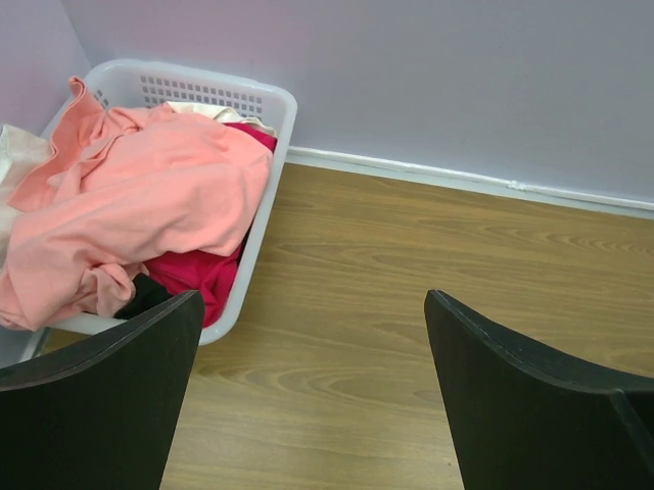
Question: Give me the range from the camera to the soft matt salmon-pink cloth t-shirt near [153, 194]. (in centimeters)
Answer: 36 cm

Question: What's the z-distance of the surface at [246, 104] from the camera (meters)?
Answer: 0.53 m

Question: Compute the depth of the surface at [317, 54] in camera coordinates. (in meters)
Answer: 0.47 m

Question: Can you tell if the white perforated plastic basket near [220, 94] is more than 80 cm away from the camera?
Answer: Nope

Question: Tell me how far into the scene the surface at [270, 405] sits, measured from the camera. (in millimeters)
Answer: 423 mm

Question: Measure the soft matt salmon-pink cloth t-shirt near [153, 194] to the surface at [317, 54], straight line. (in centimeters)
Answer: 26 cm

